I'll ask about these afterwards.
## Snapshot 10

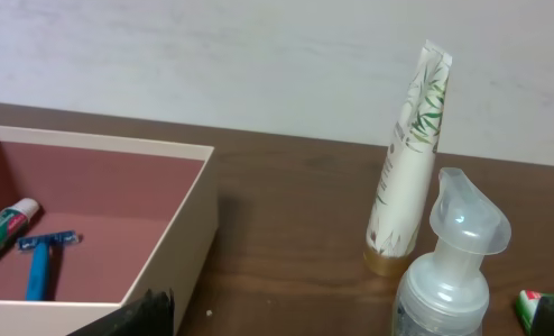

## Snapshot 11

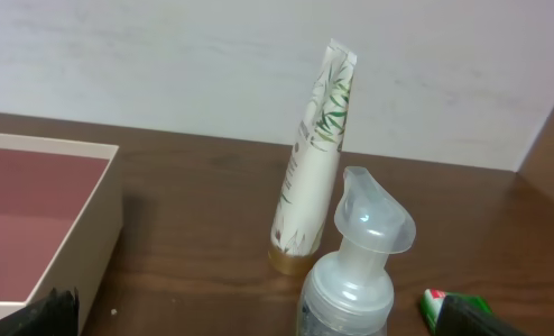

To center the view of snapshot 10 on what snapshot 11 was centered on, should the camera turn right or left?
Right.
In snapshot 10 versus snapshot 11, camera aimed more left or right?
Left.
